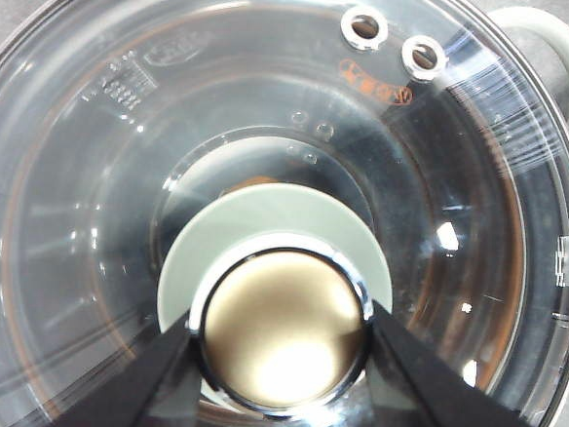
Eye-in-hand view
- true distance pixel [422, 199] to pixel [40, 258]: 0.193 metres
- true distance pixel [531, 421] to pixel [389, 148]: 0.146 metres
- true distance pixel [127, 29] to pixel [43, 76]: 0.033 metres
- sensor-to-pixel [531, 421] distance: 0.174 metres
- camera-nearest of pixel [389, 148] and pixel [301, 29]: pixel [301, 29]
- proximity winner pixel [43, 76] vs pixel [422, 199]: pixel [43, 76]
